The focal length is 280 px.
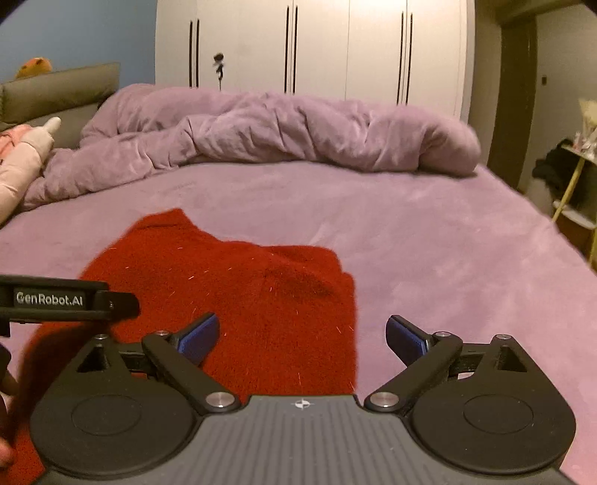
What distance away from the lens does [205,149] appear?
728mm

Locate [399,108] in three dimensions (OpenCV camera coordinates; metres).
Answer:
(0.267, -0.401, 0.659)

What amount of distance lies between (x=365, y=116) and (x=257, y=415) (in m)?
0.81

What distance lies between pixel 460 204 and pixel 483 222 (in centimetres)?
8.0

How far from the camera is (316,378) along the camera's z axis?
128 mm

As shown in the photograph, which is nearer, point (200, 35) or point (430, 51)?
point (430, 51)

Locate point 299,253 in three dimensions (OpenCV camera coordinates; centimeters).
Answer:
(-0.3, 0.0, 22.3)

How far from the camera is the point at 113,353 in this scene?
0.07 meters

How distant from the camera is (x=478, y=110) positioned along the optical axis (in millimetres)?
2742

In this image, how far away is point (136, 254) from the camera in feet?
0.64

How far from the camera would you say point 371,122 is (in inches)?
26.98

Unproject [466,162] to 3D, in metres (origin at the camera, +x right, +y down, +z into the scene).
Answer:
(0.453, -0.250, 0.641)

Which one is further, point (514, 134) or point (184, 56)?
point (514, 134)

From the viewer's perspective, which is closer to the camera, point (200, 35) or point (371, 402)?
point (371, 402)

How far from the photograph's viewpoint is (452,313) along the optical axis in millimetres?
251

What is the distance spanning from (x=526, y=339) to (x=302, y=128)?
68.0 cm

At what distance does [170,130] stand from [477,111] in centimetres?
368.3

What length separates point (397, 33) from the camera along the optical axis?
1351 millimetres

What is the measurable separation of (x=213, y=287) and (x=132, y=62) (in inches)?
92.44

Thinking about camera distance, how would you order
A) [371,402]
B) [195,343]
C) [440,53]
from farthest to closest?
[440,53], [195,343], [371,402]

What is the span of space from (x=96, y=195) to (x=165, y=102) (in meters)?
0.51

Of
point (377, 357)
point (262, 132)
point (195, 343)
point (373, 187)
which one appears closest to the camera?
point (195, 343)

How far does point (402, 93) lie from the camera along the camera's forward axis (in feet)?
5.21
